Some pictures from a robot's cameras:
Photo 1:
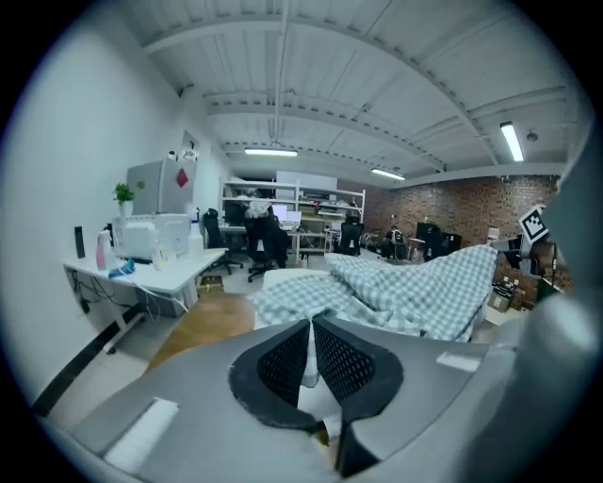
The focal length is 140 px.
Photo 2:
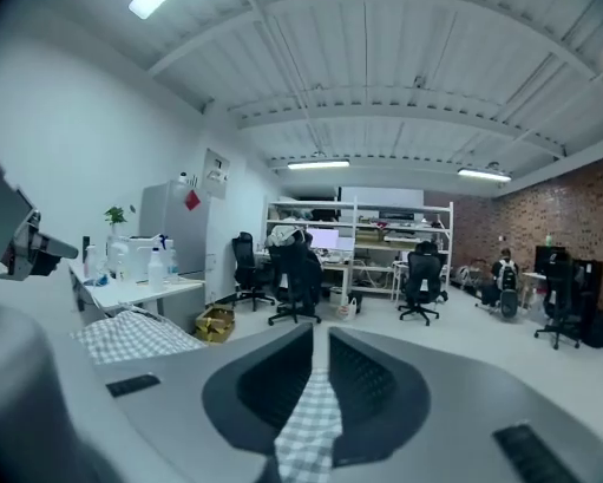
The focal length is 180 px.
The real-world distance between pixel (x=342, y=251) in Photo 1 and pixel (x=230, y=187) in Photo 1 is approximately 10.4ft.
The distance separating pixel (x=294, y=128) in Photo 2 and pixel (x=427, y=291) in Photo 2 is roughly 10.6ft.
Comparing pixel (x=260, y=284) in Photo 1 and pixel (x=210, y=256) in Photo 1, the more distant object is pixel (x=260, y=284) in Photo 1.
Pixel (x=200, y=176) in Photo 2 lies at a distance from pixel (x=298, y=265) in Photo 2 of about 5.3ft.
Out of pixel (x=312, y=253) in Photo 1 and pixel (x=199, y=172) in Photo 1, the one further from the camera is pixel (x=312, y=253) in Photo 1.
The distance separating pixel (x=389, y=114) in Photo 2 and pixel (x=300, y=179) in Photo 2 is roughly 8.8ft.
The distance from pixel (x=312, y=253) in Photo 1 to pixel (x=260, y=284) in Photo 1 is 7.1ft.
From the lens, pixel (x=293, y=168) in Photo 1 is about 12.6ft away.
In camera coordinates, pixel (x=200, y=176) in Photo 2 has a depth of 6.5ft.
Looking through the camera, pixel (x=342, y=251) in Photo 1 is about 9.6ft away.
